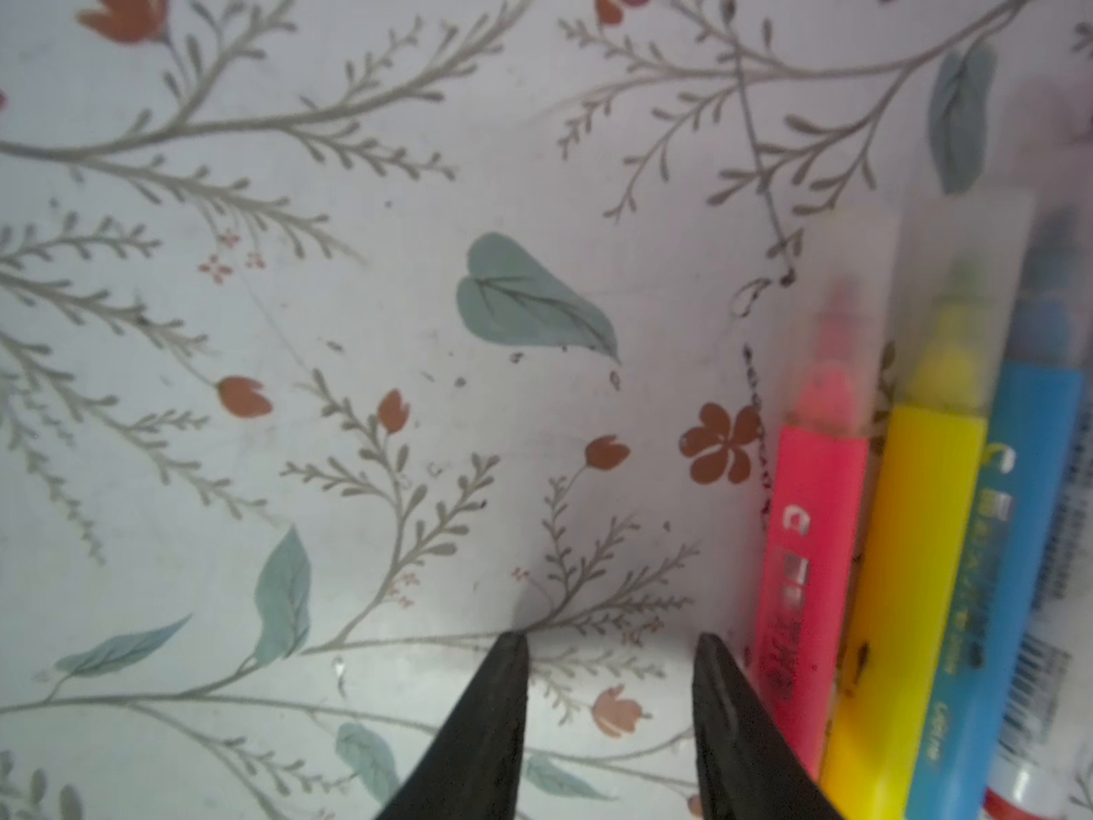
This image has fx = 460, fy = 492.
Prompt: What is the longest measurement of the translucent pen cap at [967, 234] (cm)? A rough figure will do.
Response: 4cm.

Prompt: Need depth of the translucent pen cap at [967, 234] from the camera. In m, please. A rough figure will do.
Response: 0.09m.

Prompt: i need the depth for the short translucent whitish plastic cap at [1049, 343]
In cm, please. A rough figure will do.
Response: 8cm.

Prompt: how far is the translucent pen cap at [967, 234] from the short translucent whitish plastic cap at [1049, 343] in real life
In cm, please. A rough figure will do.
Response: 2cm.

